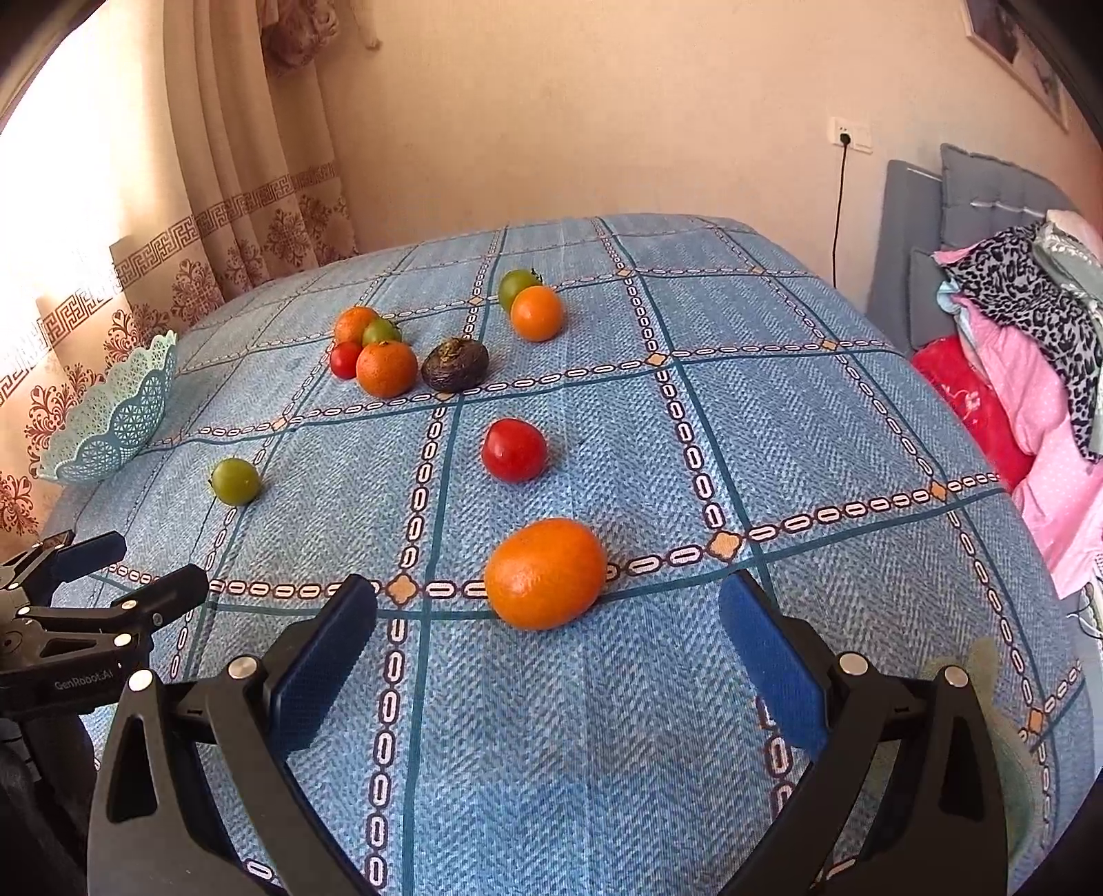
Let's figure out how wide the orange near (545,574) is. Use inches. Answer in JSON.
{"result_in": 1.6}
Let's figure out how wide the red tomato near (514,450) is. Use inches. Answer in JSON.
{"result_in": 1.2}
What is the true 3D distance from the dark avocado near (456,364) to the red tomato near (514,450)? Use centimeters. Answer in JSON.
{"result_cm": 8.5}
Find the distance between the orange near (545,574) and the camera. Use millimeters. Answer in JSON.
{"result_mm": 127}
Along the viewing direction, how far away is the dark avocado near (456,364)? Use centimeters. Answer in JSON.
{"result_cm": 23.7}
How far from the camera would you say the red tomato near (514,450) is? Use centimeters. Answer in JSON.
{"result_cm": 18.0}
